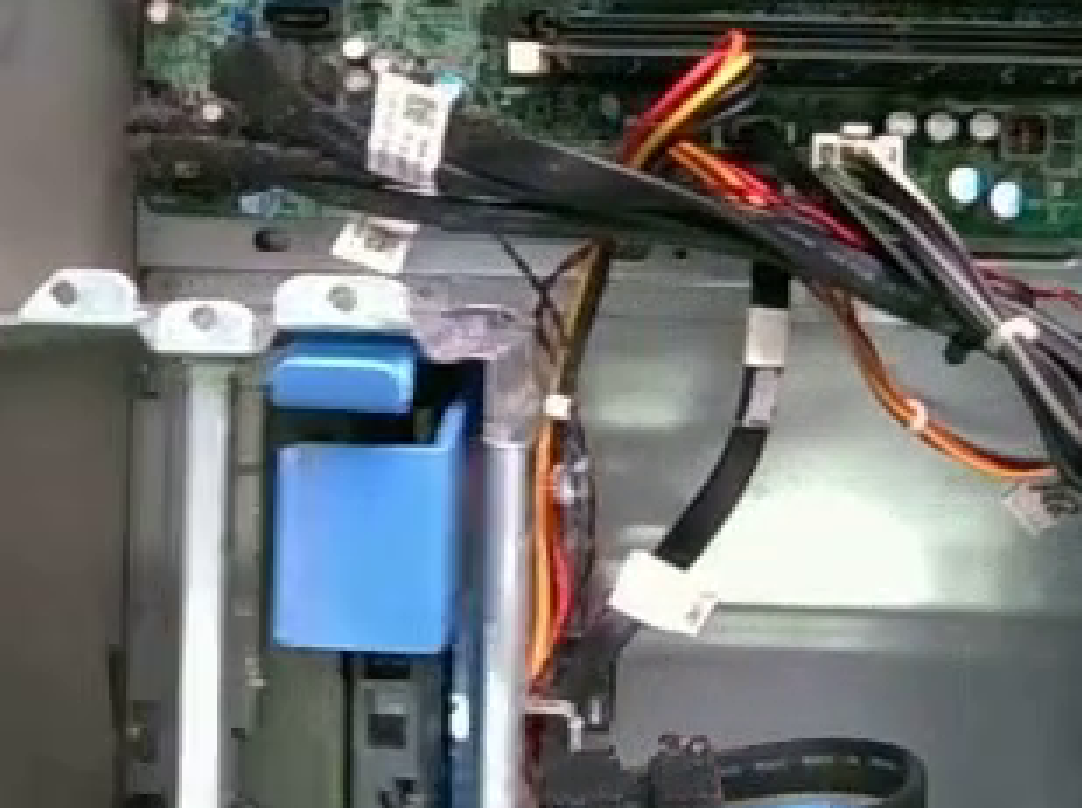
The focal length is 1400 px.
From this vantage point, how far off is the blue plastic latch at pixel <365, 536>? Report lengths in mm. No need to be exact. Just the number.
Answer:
176
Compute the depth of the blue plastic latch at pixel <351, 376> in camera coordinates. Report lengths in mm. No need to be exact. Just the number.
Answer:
172
